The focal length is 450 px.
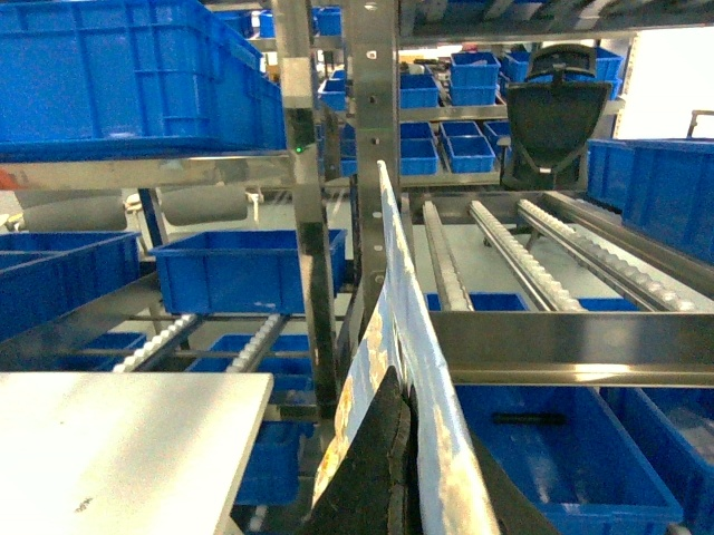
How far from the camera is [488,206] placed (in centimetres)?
134.2

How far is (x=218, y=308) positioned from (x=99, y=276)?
1.281 feet

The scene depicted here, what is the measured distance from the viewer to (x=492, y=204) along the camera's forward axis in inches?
52.82

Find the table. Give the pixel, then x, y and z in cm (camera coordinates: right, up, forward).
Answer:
(111, 447), at (-33.5, -22.4, 58.6)

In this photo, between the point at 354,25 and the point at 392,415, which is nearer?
the point at 392,415

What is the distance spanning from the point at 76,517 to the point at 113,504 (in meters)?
0.036

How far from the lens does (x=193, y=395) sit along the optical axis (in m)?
0.676

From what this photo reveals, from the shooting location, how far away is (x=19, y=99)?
539 mm

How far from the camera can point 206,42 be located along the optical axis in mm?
552

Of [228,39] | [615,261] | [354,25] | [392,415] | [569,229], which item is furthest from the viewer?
[569,229]

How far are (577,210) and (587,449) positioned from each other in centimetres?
56.4

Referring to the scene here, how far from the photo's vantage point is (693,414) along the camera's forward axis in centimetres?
112.9

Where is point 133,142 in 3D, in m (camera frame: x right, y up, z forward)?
(-0.288, 0.168, 0.552)

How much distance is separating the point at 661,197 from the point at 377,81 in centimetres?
60.6

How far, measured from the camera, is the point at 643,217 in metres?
0.865

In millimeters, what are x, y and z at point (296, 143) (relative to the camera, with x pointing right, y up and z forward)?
(-85, 163, 544)

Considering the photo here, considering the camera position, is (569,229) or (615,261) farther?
(569,229)

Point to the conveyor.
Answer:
(557, 250)

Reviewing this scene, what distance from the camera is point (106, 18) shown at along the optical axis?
509 millimetres
